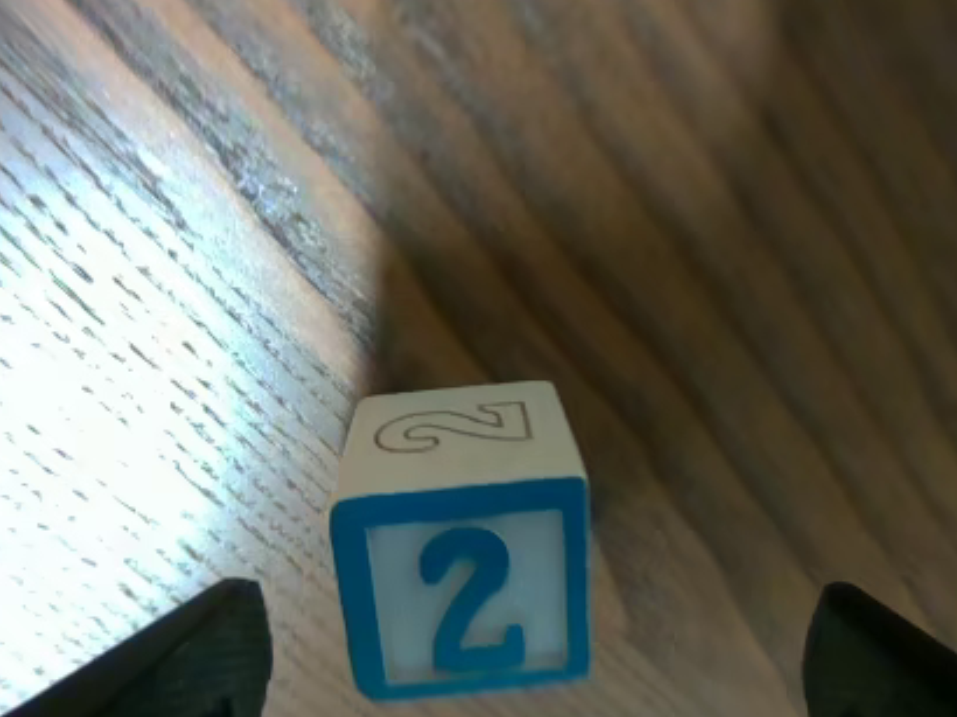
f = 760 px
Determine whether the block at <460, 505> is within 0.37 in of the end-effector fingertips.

no

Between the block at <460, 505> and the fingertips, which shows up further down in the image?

the fingertips

